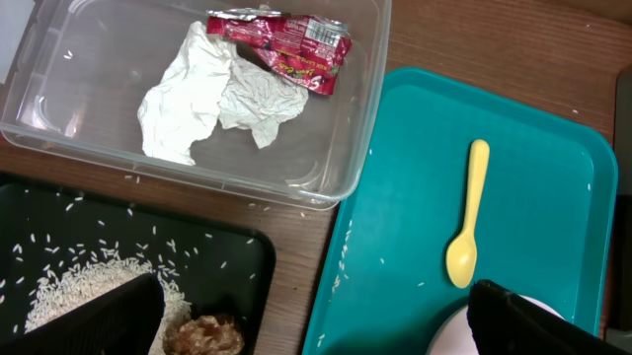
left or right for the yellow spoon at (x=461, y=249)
right
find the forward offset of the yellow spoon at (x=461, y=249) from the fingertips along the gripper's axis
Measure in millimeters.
193 millimeters
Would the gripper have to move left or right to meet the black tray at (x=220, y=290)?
left
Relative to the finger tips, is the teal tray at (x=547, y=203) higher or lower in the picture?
higher
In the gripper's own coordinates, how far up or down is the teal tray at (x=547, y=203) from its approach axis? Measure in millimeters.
114 millimeters down
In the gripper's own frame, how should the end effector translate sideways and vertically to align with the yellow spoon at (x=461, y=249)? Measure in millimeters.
150 millimeters right; 139 millimeters down
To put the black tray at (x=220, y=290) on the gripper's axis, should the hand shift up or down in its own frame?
down
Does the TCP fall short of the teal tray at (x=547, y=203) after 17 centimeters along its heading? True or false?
true
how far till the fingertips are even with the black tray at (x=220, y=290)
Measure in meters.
0.154 meters
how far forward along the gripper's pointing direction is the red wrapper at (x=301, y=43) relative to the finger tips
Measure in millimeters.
271 millimeters
